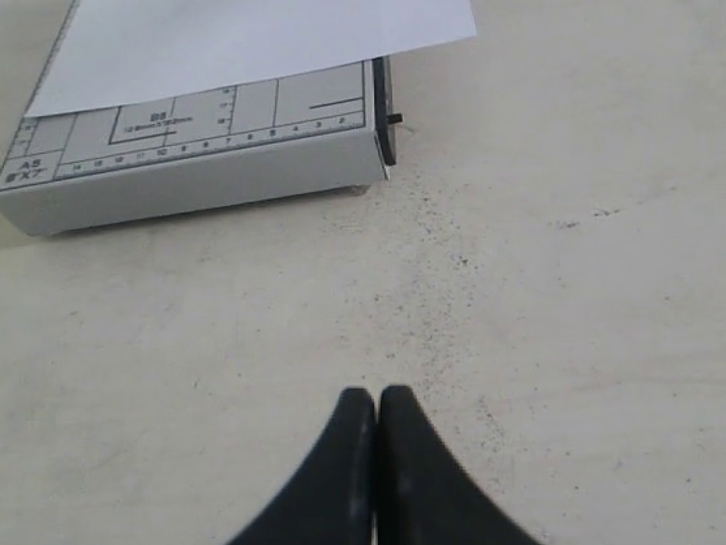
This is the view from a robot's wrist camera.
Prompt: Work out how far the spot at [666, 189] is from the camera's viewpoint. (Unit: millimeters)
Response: 254 millimeters

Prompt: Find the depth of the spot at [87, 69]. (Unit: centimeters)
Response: 33.1 centimeters

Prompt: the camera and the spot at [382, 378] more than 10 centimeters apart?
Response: yes

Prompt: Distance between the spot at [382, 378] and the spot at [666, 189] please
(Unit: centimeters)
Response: 13.6 centimeters

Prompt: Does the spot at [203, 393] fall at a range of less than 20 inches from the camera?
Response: yes

